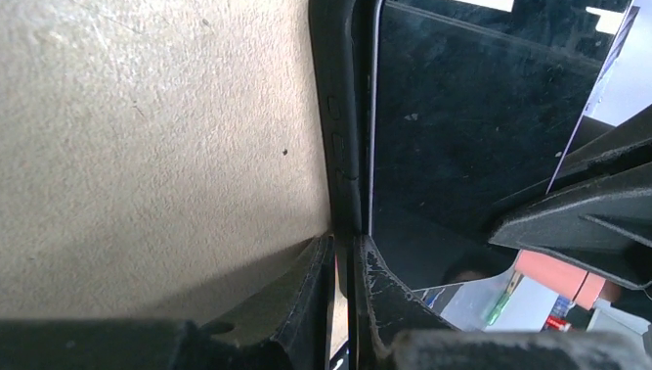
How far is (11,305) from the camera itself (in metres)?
0.08

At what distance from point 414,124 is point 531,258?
0.69 m

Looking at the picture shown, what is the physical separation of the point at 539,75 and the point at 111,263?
12.1 cm

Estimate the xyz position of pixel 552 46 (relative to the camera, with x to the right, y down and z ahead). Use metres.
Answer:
(0.065, -0.039, 0.112)

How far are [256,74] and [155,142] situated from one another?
26mm

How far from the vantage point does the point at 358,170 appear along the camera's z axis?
0.13m

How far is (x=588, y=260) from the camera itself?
17.2 centimetres

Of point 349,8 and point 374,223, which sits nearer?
point 349,8

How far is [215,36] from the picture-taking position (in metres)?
0.08

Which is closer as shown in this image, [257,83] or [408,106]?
[257,83]

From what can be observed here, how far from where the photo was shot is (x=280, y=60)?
0.319 feet

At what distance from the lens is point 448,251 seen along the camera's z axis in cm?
16.9

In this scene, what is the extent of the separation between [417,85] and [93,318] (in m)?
0.09

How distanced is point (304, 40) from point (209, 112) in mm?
29

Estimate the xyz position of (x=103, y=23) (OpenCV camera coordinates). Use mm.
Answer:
(-34, -25, 67)

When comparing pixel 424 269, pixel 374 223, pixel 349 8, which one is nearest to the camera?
pixel 349 8

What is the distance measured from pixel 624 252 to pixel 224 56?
0.19 meters

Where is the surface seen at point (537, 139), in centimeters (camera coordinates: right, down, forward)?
(7.3, -1.6, 13.7)

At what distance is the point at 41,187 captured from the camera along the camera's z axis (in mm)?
72

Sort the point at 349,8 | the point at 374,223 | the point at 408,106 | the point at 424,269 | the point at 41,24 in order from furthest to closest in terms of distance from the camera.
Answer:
1. the point at 424,269
2. the point at 374,223
3. the point at 408,106
4. the point at 349,8
5. the point at 41,24

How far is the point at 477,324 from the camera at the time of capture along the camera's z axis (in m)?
0.63

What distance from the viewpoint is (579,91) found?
126 mm

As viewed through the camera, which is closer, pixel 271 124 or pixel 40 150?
pixel 40 150
